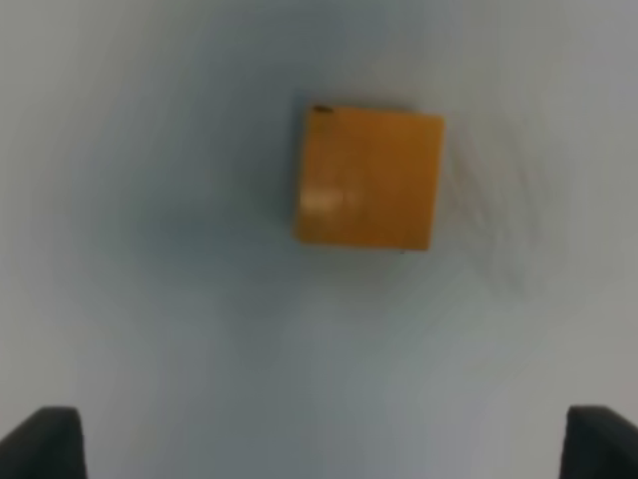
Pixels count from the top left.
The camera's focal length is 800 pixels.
1. Given the gripper's current pointing direction, how far ahead of the fingertips is the orange cube at <370, 166> in centimeters?
13.5 cm
2. lateral offset of the orange cube at <370, 166> from the gripper fingers in centimeters?
right by 1.7 cm
